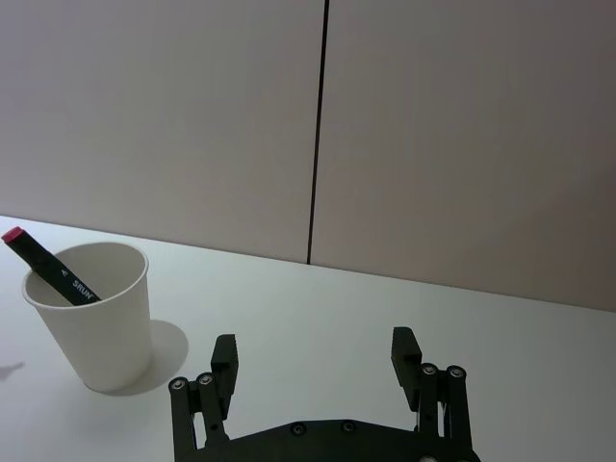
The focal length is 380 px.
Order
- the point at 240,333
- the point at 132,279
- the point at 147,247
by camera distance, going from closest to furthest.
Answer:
the point at 132,279
the point at 240,333
the point at 147,247

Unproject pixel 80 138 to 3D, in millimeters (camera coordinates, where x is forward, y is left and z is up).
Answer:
(523, 320, 130)

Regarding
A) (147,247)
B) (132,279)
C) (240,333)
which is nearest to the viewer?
(132,279)

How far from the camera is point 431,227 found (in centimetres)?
50.1

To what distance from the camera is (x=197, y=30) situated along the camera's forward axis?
0.430m

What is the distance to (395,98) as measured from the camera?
43.1 cm

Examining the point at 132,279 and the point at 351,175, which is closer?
the point at 132,279

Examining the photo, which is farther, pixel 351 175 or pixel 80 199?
pixel 80 199

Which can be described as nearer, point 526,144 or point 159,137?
point 526,144

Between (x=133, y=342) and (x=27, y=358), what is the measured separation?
0.131 m

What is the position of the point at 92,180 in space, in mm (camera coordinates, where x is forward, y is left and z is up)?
(556, 321, 75)

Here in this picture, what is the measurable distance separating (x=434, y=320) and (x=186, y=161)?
15.37 inches

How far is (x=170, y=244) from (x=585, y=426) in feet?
1.826

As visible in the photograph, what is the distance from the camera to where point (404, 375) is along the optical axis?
0.497 feet

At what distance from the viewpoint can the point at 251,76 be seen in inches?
17.54

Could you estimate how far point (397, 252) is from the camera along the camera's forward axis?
0.530 metres

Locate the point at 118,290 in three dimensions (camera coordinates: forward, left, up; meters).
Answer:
(0.378, 0.192, -0.059)

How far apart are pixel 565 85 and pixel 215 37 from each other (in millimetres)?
385

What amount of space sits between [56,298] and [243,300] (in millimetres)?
207

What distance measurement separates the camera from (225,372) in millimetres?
151

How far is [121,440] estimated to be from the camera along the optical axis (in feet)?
1.058

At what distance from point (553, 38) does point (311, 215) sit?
0.333m

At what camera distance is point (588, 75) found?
38.6 cm
